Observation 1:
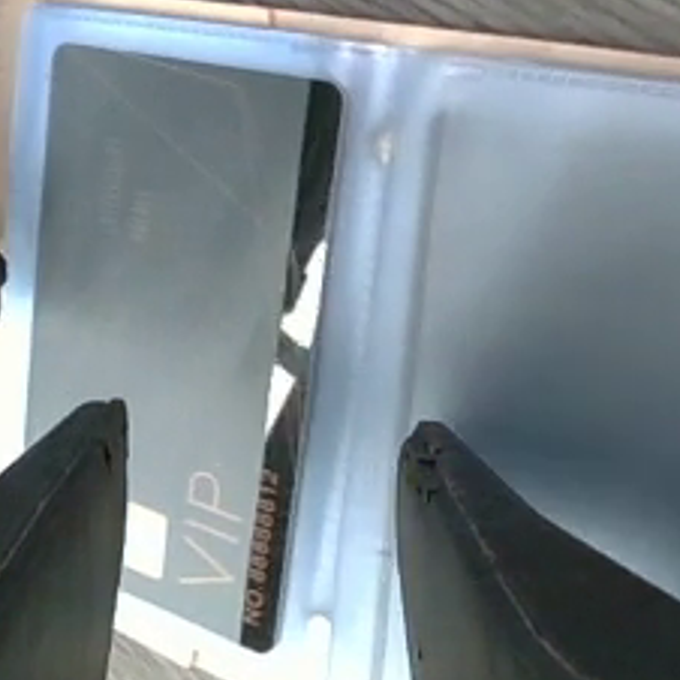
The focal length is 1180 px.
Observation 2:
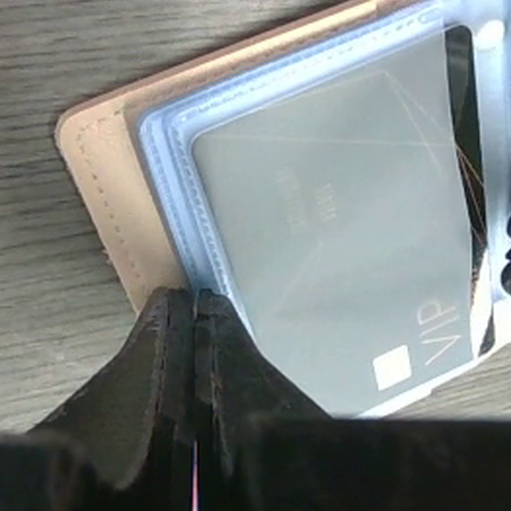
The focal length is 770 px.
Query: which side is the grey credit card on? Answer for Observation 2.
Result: right
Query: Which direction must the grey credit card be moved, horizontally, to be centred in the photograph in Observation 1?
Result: right
